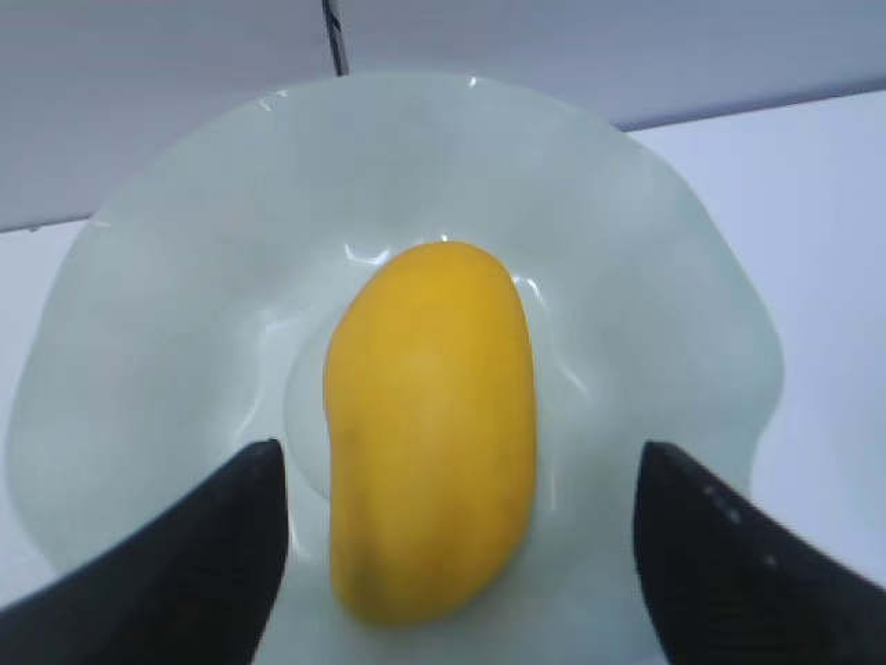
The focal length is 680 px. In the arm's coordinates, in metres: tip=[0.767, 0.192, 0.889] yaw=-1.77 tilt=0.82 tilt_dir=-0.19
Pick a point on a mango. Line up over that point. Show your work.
Mango: at (429, 384)
Where the gripper would land: (454, 553)
Gap right in the image ≈ -0.007 m
Gap up in the image ≈ 0.044 m
Image right, in the arm's axes = (cos(yaw), sin(yaw)) = (cos(-1.77), sin(-1.77)) = (-0.198, -0.980)
Image up, in the arm's axes = (-sin(yaw), cos(yaw)) = (0.980, -0.198)
Move = gap right * image right + gap up * image up = -0.007 * (-0.198, -0.980) + 0.044 * (0.980, -0.198) = (0.045, -0.002) m
Target = tip + move = (0.767, 0.192) + (0.045, -0.002) = (0.812, 0.190) m
Length of the move = sqrt(0.045^2 + (-0.002)^2) = 0.045 m
Lined up to begin with (within 0.02 m)? 0.045 >= 0.02, so no
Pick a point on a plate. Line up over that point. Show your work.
Plate: at (204, 290)
Where the gripper would land: (454, 553)
Gap right in the image ≈ -0.084 m
Gap up in the image ≈ 0.085 m
Image right, in the arm's axes = (cos(yaw), sin(yaw)) = (cos(-1.77), sin(-1.77)) = (-0.198, -0.980)
Image up, in the arm's axes = (-sin(yaw), cos(yaw)) = (0.980, -0.198)
Move = gap right * image right + gap up * image up = -0.084 * (-0.198, -0.980) + 0.085 * (0.980, -0.198) = (0.100, 0.065) m
Target = tip + move = (0.767, 0.192) + (0.100, 0.065) = (0.867, 0.257) m
Length of the move = sqrt(0.100^2 + 0.065^2) = 0.119 m
Lined up to begin with (within 0.02 m)? 0.119 >= 0.02, so no
